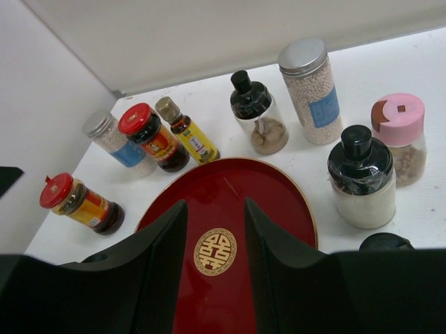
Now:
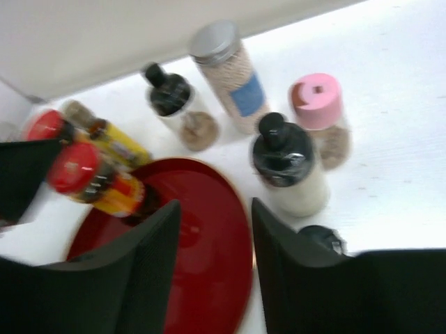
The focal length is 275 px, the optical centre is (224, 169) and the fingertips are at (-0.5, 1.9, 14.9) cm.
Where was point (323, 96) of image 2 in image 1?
[406, 115]
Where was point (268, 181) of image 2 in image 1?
[341, 188]
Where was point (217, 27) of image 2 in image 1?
[306, 43]
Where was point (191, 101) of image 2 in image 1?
[268, 108]
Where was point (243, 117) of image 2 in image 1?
[316, 128]
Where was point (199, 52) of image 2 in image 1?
[288, 64]
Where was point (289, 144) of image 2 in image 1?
[368, 156]
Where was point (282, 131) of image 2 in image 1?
[367, 143]
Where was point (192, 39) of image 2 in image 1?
[282, 51]
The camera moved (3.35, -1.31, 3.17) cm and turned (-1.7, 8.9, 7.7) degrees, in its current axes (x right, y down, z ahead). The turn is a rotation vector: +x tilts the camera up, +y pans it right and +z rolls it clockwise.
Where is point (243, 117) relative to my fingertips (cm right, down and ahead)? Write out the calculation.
Same point in image 1: (316, 128)
Lens distortion: small
Corrected for the turn = (316, 128) rotated by (1.7, -8.9, -7.7) degrees = (264, 112)
Shift in x = 264 − 243 = 21 px
Pixels from centre = 264 − 224 = 40 px
Depth = (focal length × move right − pixels from centre × move ahead) / shift = (275 × 3.35 − 40 × 3.17) / 21 = (921.25 − 126.8) / 21 = 794.45 / 21 = 37.8 cm
Right of the camera = (x − centre x) × depth / focal length = (243 − 224) × 37.8 / 275 = 2.6 cm
Down from the camera = (y − centre y) × depth / focal length = (117 − 169) × 37.8 / 275 = -7.1 cm
Offset = (right, down, depth) − fingertips = (2.6, -7.1, 37.8) − (-0.5, 1.9, 14.9) = (3.1, -9.0, 22.9) cm
Between the fingers? no
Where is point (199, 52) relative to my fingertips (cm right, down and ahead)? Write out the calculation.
Same point in image 1: (288, 64)
Lens distortion: small
Corrected for the turn = (288, 64) rotated by (1.7, -8.9, -7.7) degrees = (230, 52)
Shift in x = 230 − 199 = 31 px
Pixels from centre = 230 − 224 = 6 px
Depth = (focal length × move right − pixels from centre × move ahead) / shift = (275 × 3.35 − 6 × 3.17) / 31 = (921.25 − 19.02) / 31 = 902.23 / 31 = 29.1 cm
Right of the camera = (x − centre x) × depth / focal length = (199 − 224) × 29.1 / 275 = -2.6 cm
Down from the camera = (y − centre y) × depth / focal length = (52 − 169) × 29.1 / 275 = -12.4 cm
Offset = (right, down, depth) − fingertips = (-2.6, -12.4, 29.1) − (-0.5, 1.9, 14.9) = (-2.1, -14.3, 14.2) cm
Between the fingers? no
